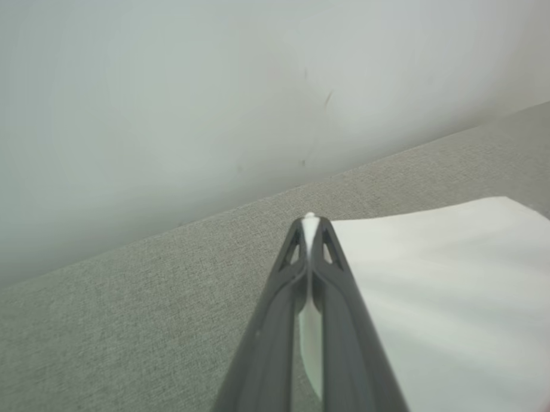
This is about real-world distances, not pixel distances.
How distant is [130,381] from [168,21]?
0.853 ft

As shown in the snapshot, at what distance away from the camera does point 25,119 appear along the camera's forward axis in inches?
9.85

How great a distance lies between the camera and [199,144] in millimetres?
327

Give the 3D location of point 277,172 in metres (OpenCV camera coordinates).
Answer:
(0.004, -0.046, 0.398)

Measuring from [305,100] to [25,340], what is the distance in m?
0.322

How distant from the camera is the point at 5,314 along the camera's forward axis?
18.4cm

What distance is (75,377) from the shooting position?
0.153 m

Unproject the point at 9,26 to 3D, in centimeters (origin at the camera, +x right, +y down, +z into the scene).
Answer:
(-18.4, -12.4, 21.1)

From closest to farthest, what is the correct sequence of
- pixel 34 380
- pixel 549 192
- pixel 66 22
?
pixel 34 380
pixel 66 22
pixel 549 192

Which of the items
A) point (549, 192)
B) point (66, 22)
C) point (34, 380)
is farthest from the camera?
point (549, 192)

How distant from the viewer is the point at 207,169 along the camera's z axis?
35.2 centimetres

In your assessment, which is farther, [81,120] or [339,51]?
[339,51]

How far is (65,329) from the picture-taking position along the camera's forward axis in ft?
0.572

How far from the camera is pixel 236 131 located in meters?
0.335

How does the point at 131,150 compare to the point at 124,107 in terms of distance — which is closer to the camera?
the point at 124,107

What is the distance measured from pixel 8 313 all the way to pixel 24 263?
17.9cm

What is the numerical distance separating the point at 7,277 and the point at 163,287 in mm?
260

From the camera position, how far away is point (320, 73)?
0.331 meters

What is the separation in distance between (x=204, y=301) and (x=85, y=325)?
0.225ft

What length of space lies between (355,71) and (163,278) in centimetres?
31.1

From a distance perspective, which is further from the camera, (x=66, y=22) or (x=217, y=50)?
(x=217, y=50)

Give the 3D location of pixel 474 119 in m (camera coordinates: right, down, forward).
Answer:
(0.374, -0.164, 0.510)

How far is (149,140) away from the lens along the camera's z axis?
0.996 ft
